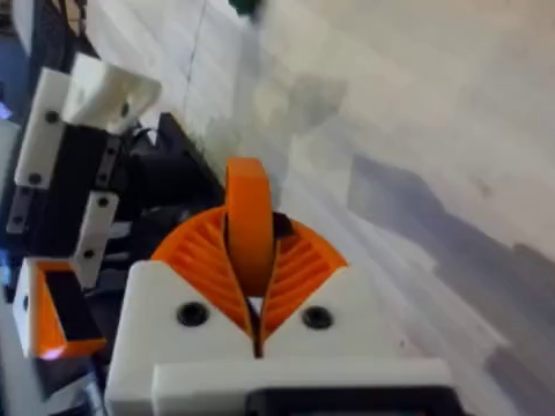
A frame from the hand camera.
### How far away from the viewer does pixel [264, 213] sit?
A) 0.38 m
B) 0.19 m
B)

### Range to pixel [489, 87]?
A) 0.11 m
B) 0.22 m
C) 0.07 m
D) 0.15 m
B)

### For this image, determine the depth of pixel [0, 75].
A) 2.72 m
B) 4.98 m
A)

